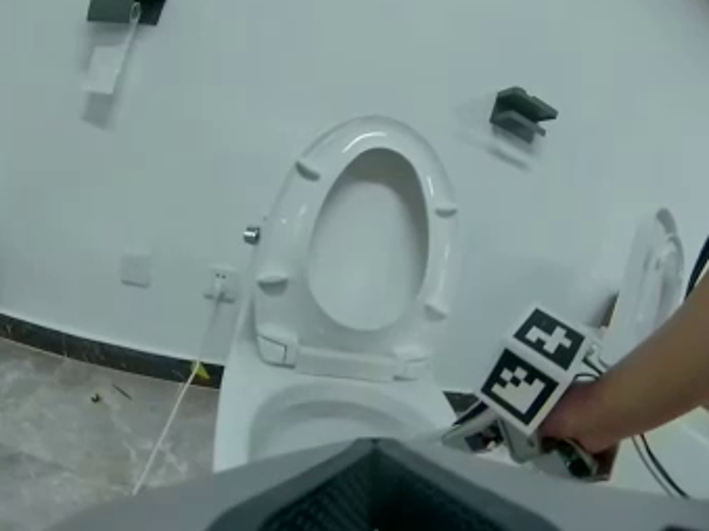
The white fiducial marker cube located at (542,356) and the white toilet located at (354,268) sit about 39.8 cm from each other.
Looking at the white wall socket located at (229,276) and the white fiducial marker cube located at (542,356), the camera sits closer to the white fiducial marker cube.
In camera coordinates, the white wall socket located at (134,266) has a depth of 75.6 cm.
